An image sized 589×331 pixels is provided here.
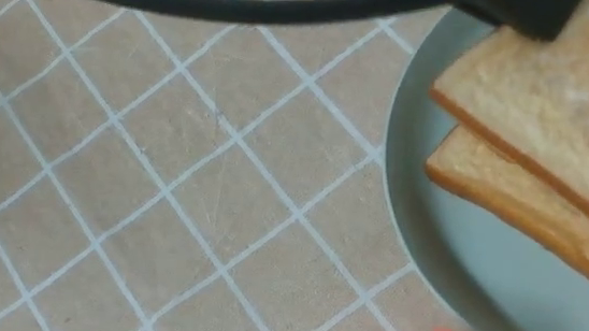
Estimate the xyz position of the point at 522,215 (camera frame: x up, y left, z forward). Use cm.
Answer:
(-1.9, -8.3, 37.3)

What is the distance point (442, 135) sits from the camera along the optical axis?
408mm

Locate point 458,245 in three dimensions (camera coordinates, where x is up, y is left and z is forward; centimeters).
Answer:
(-3.1, -6.3, 38.8)

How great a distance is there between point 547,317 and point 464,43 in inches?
4.62

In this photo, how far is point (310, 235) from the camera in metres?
0.404

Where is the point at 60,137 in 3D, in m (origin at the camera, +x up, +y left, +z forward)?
(0.014, 0.110, 0.454)

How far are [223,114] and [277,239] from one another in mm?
67

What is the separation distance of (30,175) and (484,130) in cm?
21.1

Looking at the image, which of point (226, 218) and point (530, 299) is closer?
point (530, 299)

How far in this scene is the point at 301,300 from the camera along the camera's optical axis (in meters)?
0.393

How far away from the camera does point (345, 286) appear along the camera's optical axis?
0.392 meters

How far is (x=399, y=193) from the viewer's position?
0.387m

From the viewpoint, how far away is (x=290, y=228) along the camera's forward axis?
1.338 feet

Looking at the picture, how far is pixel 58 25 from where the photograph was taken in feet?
1.581

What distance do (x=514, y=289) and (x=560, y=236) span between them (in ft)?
0.087

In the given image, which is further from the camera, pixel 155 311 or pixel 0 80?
pixel 0 80

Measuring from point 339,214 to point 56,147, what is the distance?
14.1 cm

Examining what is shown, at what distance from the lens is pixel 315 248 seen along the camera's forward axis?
401 mm

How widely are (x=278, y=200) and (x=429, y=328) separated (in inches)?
3.28

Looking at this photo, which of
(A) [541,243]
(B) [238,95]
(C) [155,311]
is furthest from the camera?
(B) [238,95]

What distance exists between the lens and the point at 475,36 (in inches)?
16.44

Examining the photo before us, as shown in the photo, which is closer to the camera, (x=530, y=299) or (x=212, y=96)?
(x=530, y=299)

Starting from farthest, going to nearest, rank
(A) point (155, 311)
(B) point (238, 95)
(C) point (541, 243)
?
(B) point (238, 95) > (A) point (155, 311) > (C) point (541, 243)
